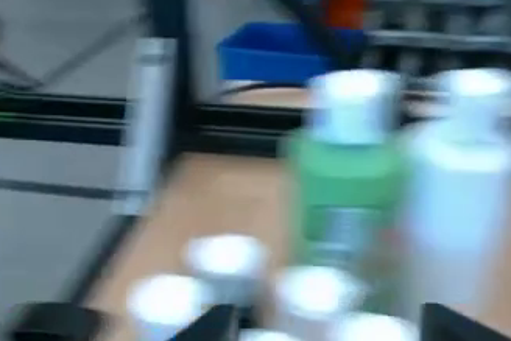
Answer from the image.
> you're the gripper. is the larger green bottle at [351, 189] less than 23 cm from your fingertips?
yes
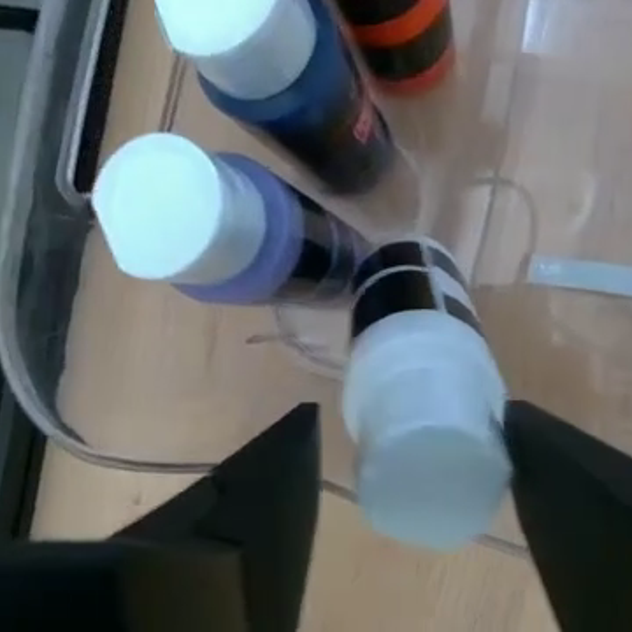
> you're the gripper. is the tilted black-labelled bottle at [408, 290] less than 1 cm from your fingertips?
no
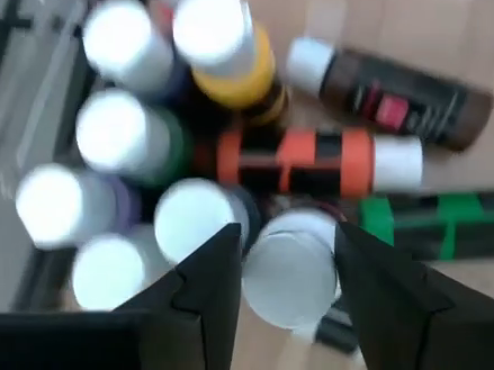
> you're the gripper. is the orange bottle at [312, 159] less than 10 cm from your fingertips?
yes
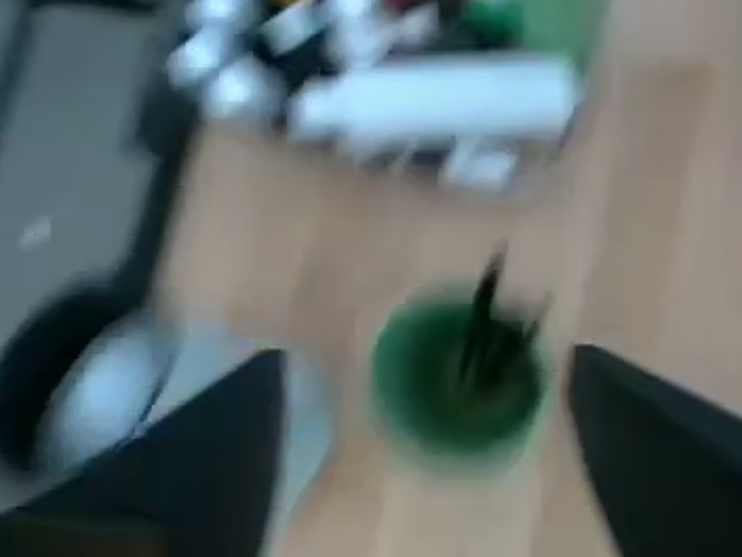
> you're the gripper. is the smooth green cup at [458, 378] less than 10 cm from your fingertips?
no
